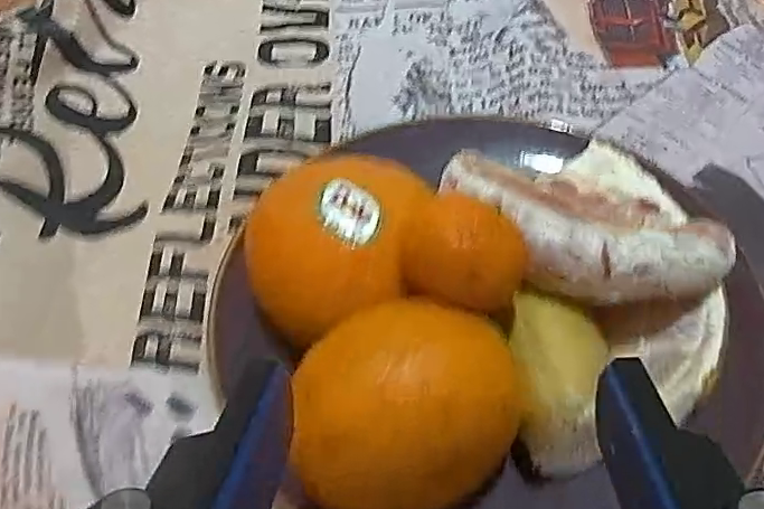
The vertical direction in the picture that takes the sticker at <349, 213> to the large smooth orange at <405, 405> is down.
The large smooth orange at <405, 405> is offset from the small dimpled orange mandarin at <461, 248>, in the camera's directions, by 13 mm left, 35 mm down and 17 mm back.
